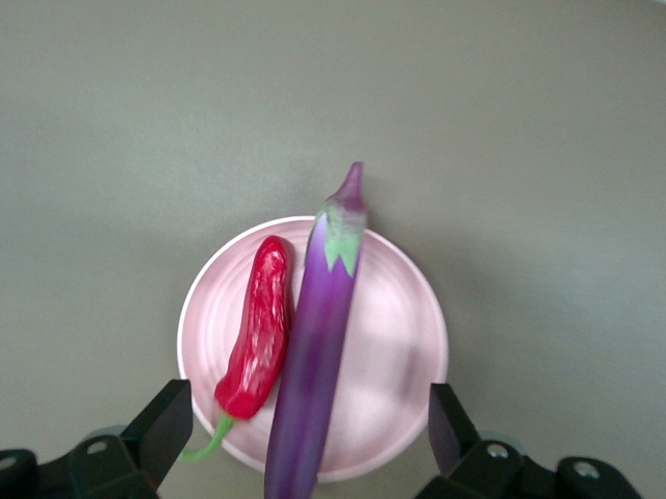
Can you confirm the pink plate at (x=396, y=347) lies to the right of the end effector? (yes/no) -> Yes.
